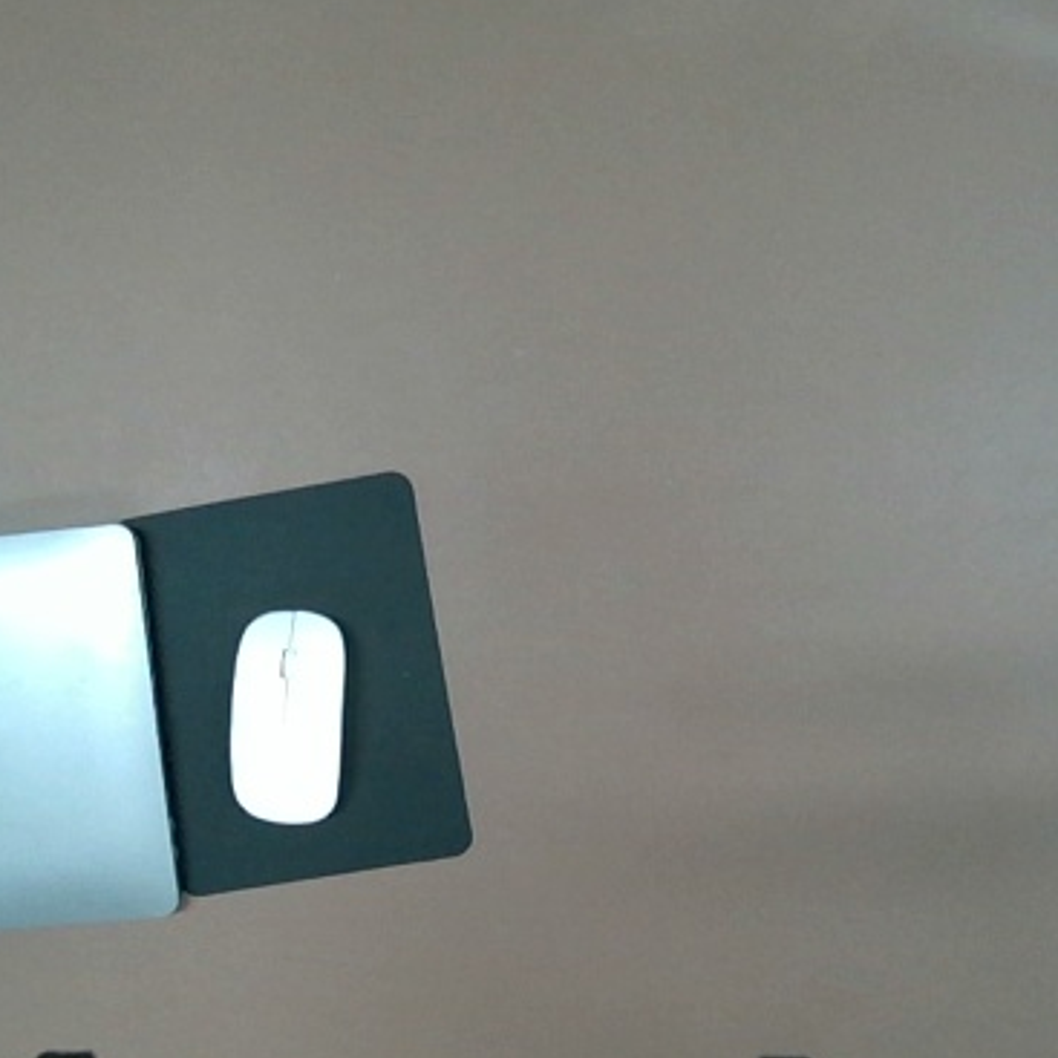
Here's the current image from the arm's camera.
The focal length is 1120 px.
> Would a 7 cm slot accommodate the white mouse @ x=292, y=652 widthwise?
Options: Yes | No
Yes
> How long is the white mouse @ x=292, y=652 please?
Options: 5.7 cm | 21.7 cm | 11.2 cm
11.2 cm
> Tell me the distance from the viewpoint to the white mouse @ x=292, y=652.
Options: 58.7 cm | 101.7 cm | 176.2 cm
58.7 cm
